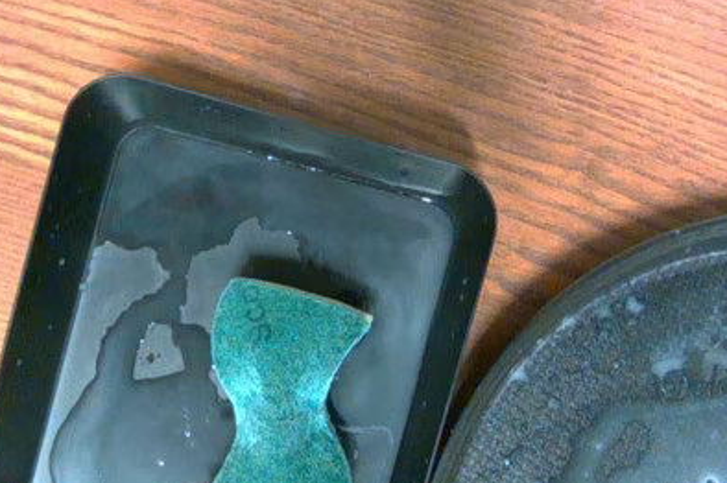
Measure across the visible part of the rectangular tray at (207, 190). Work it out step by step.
Real span ≈ 19.3 cm
Opposite edges: (9, 335), (435, 450)
Apparent span = sqrt((435 - 9)^2 + (450 - 335)^2) = 441 px
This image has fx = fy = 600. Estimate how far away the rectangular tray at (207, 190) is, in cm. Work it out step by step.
Distance = focal length * real span / apparent span = 600 * 19.3 / 441 = 26.3 cm
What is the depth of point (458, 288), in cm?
28.0
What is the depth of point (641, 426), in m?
0.293
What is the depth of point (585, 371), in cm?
29.2
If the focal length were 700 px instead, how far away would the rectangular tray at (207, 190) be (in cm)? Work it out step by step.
Distance = focal length * real span / apparent span = 700 * 19.3 / 441 = 30.6 cm
